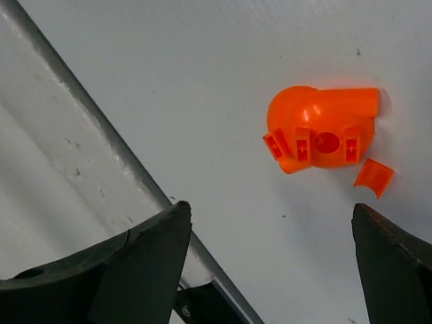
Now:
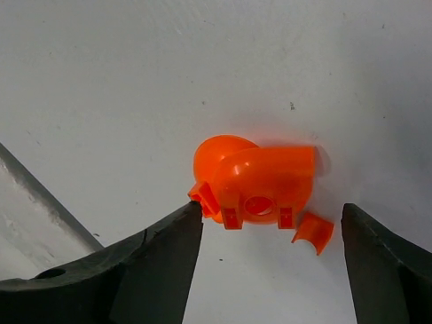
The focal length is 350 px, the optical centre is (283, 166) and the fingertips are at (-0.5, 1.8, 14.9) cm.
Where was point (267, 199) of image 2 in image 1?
[334, 135]
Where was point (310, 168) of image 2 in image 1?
[374, 107]
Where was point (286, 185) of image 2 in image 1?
[352, 120]
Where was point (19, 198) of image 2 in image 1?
[111, 163]
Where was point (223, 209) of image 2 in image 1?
[296, 143]
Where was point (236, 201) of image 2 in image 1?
[307, 136]
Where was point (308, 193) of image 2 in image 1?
[370, 135]
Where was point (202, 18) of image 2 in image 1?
out of view
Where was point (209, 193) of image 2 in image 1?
[281, 136]
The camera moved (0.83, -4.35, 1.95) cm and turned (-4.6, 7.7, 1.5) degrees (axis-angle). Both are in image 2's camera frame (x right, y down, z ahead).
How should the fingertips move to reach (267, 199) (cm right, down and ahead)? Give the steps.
Match in image 1: (334, 135)
Lens distortion: small
Corrected for the turn = (334, 135) rotated by (4.6, -7.7, -1.5) degrees = (286, 106)
Parallax in y = 106 - 199 = -93 px
Pixels from centre = 106 - 166 = -60 px
Depth = (focal length * move down - pixels from centre * move ahead) / parallax = (350 * (-4.35) - (-60) * 1.95) / (-93) = (-1522.5 - (-117)) / (-93) = -1405.5 / (-93) = 15.1 cm
Right of the camera = (x - centre x) * depth / focal length = (267 - 283) * 15.1 / 350 = -0.7 cm
Down from the camera = (y - centre y) * depth / focal length = (199 - 166) * 15.1 / 350 = 1.4 cm
Offset = (right, down, depth) - fingertips = (-0.7, 1.4, 15.1) - (-0.5, 1.8, 14.9) = (-0.2, -0.4, 0.2) cm
Between the fingers? yes
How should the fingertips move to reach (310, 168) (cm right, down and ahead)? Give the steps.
Match in image 1: (374, 107)
Lens distortion: small
Corrected for the turn = (374, 107) rotated by (4.6, -7.7, -1.5) degrees = (324, 78)
Parallax in y = 78 - 168 = -90 px
Pixels from centre = 78 - 166 = -88 px
Depth = (focal length * move down - pixels from centre * move ahead) / parallax = (350 * (-4.35) - (-88) * 1.95) / (-90) = (-1522.5 - (-171.6)) / (-90) = -1350.9 / (-90) = 15.0 cm
Right of the camera = (x - centre x) * depth / focal length = (310 - 283) * 15.0 / 350 = 1.2 cm
Down from the camera = (y - centre y) * depth / focal length = (168 - 166) * 15.0 / 350 = 0.1 cm
Offset = (right, down, depth) - fingertips = (1.2, 0.1, 15.0) - (-0.5, 1.8, 14.9) = (1.7, -1.7, 0.1) cm
Between the fingers? maybe
